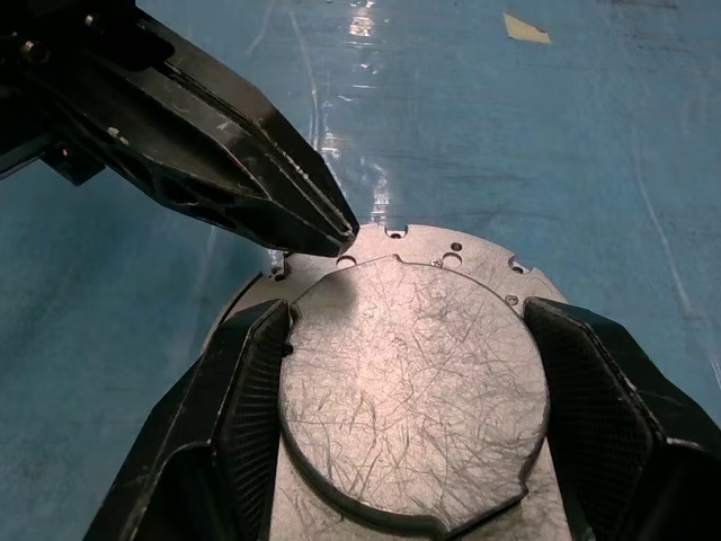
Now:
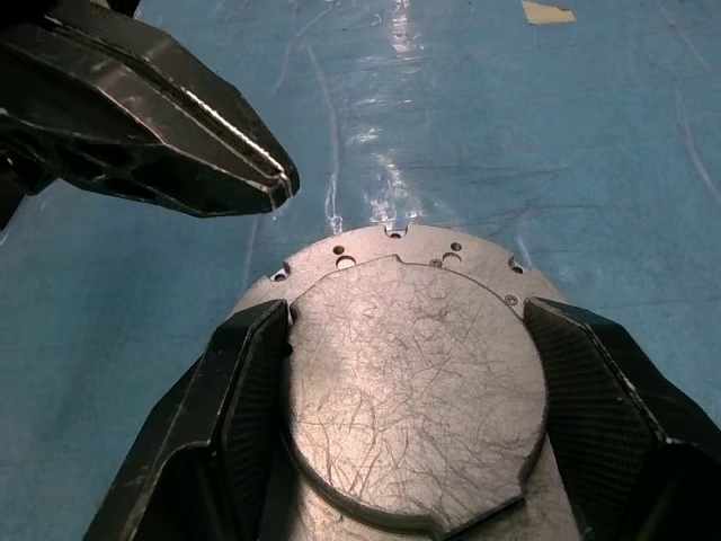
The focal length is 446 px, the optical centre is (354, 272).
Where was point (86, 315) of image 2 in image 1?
[19, 260]
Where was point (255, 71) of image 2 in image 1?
[232, 25]
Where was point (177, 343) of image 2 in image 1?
[131, 303]
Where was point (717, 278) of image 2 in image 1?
[653, 298]
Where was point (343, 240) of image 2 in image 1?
hidden
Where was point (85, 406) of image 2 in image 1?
[14, 362]
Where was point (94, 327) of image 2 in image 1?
[29, 275]
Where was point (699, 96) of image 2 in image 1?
[649, 134]
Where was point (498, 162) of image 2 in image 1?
[474, 164]
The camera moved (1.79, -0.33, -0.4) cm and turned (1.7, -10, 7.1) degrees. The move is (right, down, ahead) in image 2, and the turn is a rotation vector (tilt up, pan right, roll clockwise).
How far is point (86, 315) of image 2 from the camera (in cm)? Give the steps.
In image 1: (19, 260)
Lens distortion: small
With the camera's turn undone = (19, 260) rotated by (-1.7, 10, -7.1) degrees = (129, 307)
Parallax in x = 129 - 86 = 43 px
Pixels from centre = 129 - 354 = -225 px
Depth = (focal length · move right - pixels from centre · move ahead) / parallax = (446 · 1.79 - (-225) · (-0.4)) / 43 = (798.34 - 90) / 43 = 708.34 / 43 = 16.5 cm
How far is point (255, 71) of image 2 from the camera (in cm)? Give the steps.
In image 1: (232, 25)
Lens distortion: small
With the camera's turn undone = (232, 25) rotated by (-1.7, 10, -7.1) degrees = (287, 62)
Parallax in x = 287 - 255 = 32 px
Pixels from centre = 287 - 354 = -67 px
Depth = (focal length · move right - pixels from centre · move ahead) / parallax = (446 · 1.79 - (-67) · (-0.4)) / 32 = (798.34 - 26.8) / 32 = 771.54 / 32 = 24.1 cm
